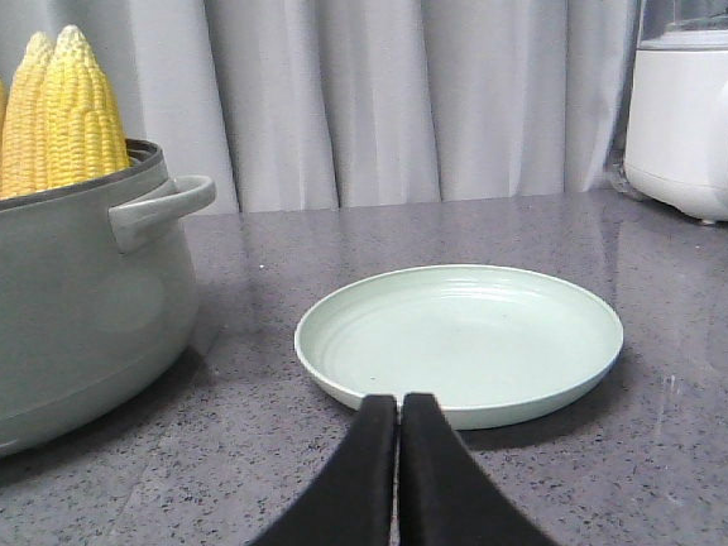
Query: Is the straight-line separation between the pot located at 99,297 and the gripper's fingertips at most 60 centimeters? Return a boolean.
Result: true
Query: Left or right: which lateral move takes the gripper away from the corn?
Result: right
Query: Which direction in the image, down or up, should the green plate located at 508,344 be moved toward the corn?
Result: up
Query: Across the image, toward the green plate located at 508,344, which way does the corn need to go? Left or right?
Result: right
